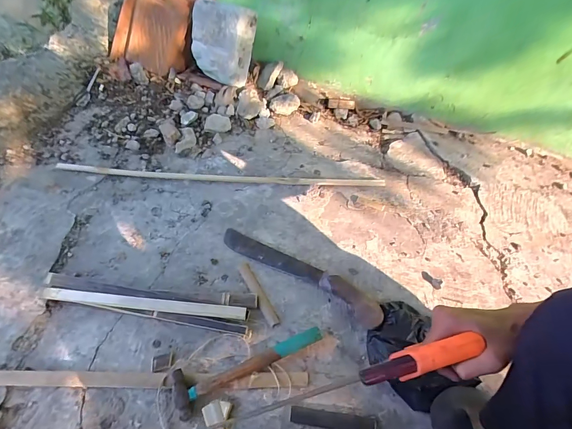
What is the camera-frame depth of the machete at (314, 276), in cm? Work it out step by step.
Edge pixels: (227, 228), (383, 320)
Actual size parallel to the image plane ~ 40.2 cm
Size in the image = sqrt((383 - 227)**2 + (320 - 228)**2) = 181 px
Focal length ~ 320 px
Depth = focal length * actual size / size in the image = 320 * 40.2 / 181 = 71.1 cm
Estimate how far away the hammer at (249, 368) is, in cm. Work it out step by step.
Edge pixels: (177, 411), (317, 327)
Actual size parallel to the image plane ~ 29.9 cm
Size in the image = sqrt((317 - 177)**2 + (411 - 327)**2) = 163 px
Depth = focal length * actual size / size in the image = 320 * 29.9 / 163 = 58.7 cm
